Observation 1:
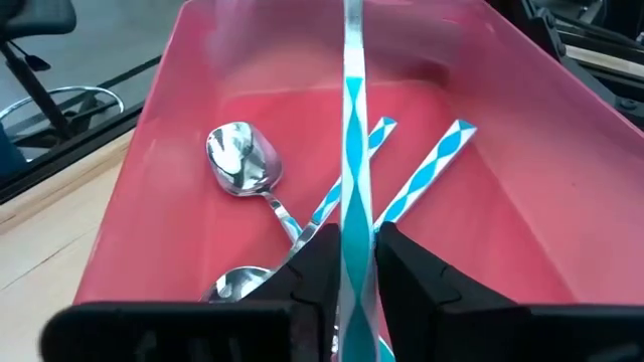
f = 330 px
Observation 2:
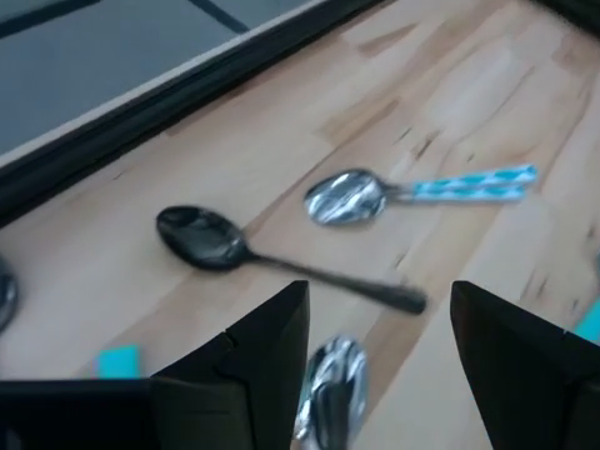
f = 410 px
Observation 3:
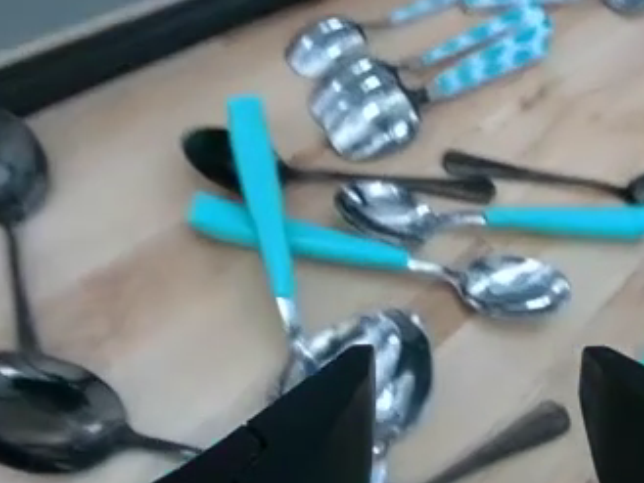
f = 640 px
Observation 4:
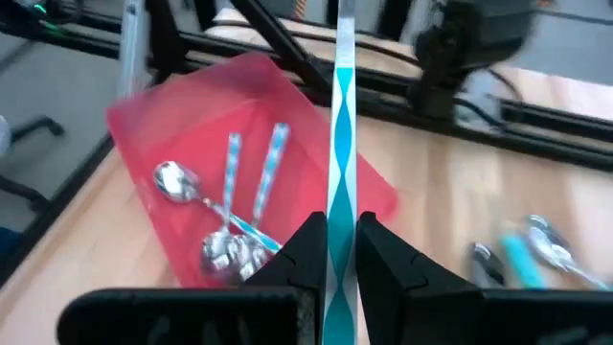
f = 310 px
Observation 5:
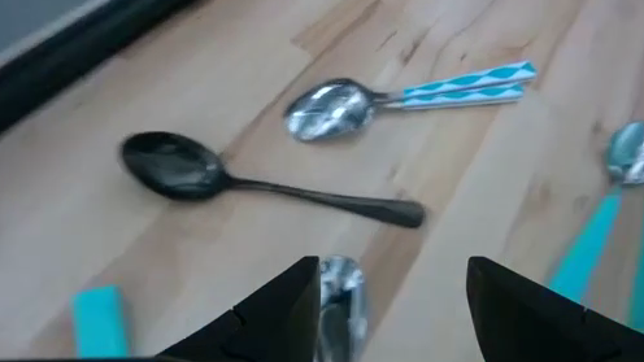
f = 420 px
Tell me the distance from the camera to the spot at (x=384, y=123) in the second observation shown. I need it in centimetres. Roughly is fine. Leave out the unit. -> 34
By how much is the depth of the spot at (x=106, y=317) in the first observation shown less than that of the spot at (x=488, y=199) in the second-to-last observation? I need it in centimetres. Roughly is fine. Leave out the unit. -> 32
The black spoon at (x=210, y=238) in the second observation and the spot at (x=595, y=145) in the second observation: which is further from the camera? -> spot at (x=595, y=145) in the second observation
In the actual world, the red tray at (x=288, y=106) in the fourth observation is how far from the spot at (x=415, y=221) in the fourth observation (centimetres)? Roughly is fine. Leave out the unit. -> 20
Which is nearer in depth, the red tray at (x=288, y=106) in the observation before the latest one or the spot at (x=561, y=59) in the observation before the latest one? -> red tray at (x=288, y=106) in the observation before the latest one
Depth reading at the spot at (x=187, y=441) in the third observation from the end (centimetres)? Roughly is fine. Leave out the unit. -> 27
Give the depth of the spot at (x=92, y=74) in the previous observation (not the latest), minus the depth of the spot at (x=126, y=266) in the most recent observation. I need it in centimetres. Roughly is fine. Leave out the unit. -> 133
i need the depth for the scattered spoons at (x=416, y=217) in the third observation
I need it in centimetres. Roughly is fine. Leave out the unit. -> 33
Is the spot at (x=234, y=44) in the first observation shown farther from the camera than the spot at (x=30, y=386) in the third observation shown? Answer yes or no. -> No.
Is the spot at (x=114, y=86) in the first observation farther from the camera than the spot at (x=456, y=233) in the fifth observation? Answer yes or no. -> Yes.
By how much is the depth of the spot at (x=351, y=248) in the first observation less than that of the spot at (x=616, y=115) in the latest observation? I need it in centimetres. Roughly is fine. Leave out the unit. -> 23
